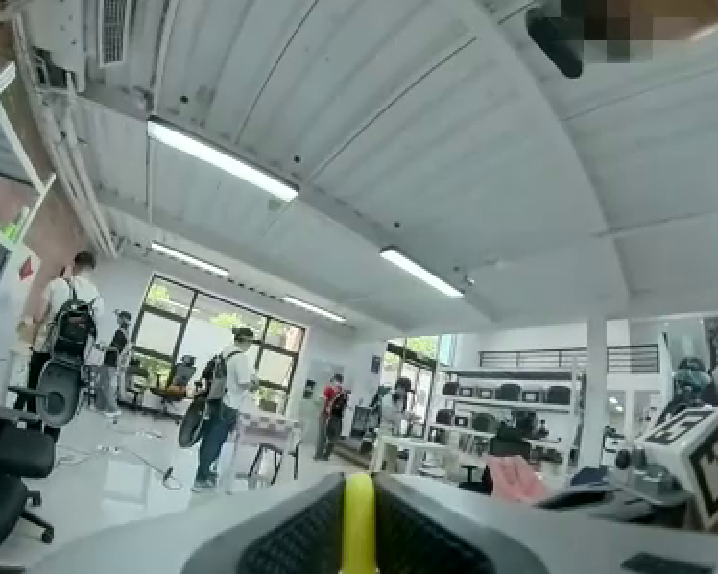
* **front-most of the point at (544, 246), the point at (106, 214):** The point at (544, 246)
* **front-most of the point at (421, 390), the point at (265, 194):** The point at (265, 194)
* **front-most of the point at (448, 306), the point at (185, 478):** The point at (185, 478)
